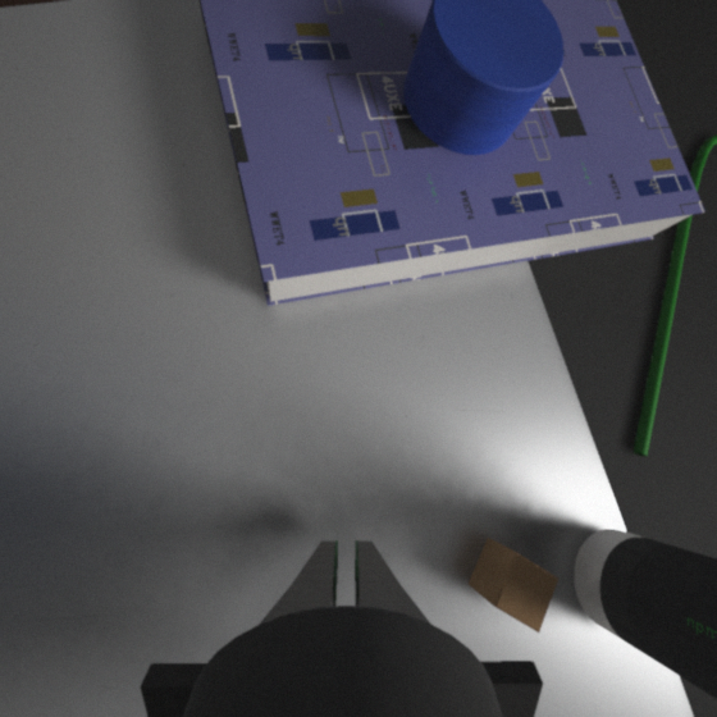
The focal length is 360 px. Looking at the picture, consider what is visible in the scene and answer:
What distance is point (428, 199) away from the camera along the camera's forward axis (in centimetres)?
16.4

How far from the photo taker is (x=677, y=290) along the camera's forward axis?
224 mm

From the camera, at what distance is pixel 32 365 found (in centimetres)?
14.7

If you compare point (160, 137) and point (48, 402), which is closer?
point (48, 402)

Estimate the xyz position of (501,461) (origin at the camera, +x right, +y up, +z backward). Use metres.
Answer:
(0.071, -0.051, -0.179)

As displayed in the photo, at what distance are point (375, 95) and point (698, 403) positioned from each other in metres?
0.25

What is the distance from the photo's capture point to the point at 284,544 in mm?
153

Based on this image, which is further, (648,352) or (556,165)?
(648,352)

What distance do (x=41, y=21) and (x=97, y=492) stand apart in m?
0.23

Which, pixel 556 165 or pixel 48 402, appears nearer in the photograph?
pixel 48 402

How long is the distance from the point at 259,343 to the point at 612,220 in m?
0.19

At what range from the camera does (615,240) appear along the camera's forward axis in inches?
8.43

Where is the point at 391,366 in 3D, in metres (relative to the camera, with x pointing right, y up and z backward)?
(0.016, -0.004, -0.177)

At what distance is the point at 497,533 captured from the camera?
172 millimetres

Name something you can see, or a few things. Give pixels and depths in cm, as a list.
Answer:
- cube (514, 584): 14.6 cm
- cylinder (480, 71): 13.8 cm
- book (409, 192): 16.3 cm

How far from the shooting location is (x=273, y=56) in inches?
6.39

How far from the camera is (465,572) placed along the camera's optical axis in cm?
16.6

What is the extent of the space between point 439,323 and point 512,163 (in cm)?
8.6
